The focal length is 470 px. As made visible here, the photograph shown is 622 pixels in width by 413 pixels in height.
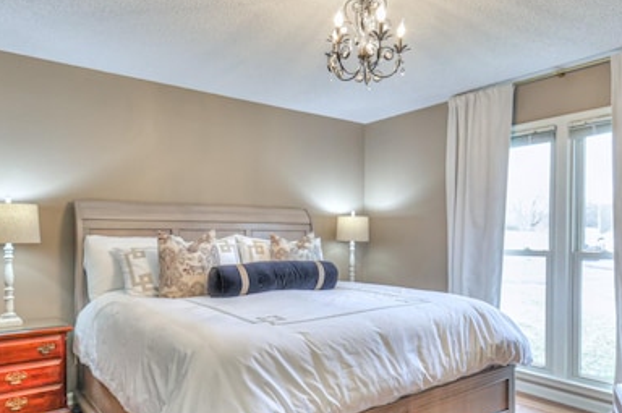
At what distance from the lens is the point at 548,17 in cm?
280

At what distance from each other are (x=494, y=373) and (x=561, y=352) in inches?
46.8

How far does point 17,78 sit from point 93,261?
1367 millimetres

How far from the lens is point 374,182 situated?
521cm

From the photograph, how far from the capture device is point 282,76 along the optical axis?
3856 mm

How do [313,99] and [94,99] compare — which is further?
[313,99]

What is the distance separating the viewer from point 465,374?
250 cm

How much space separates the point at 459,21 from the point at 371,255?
282 cm

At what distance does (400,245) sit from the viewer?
4.84 meters

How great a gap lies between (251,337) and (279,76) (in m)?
2.53

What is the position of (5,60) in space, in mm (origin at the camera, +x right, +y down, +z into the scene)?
(-2078, -973, 3396)

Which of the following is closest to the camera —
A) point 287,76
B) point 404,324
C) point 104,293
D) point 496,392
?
point 404,324

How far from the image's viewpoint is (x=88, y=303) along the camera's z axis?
131 inches

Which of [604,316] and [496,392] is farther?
[604,316]

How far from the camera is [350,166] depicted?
5.24m

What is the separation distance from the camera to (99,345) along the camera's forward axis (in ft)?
8.79

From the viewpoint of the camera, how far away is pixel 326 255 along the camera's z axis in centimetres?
504

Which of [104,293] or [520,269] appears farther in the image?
[520,269]

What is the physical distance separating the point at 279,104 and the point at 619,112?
2.82 m

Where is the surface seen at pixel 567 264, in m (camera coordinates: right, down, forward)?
(1.99, 0.46, 3.52)

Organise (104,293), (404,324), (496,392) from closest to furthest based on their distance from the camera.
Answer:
(404,324)
(496,392)
(104,293)

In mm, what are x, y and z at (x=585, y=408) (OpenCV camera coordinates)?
(2038, 1503, 3252)

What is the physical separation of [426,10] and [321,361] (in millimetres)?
2031
